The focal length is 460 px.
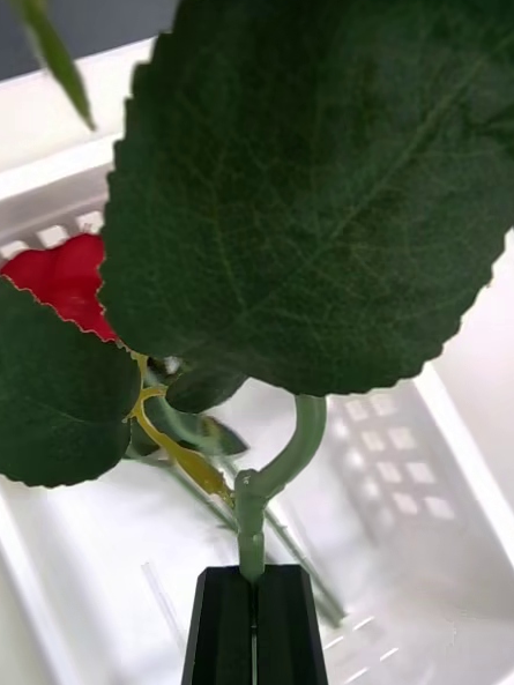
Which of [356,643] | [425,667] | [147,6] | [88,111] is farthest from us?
[147,6]

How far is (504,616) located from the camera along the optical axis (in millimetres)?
251

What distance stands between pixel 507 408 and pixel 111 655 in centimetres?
35.8

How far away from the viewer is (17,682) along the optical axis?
28.5cm

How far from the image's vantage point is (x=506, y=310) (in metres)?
0.406

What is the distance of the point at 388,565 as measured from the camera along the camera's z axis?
0.335m

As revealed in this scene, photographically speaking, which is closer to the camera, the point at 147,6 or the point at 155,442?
the point at 155,442

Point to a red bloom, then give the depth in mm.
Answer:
(67, 283), 229 mm

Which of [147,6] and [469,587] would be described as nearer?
[469,587]

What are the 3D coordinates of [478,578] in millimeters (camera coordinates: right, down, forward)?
(131, 139, 266)

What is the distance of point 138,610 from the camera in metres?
0.302

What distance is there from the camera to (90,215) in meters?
0.279

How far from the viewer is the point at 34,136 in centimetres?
36.3

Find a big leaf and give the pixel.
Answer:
[321, 179]

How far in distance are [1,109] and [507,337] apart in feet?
1.529

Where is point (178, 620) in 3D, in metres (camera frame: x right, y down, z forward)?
(-0.054, 0.192, 0.305)

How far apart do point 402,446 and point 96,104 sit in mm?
362

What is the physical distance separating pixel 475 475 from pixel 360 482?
0.106 meters

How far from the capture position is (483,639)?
0.255 metres
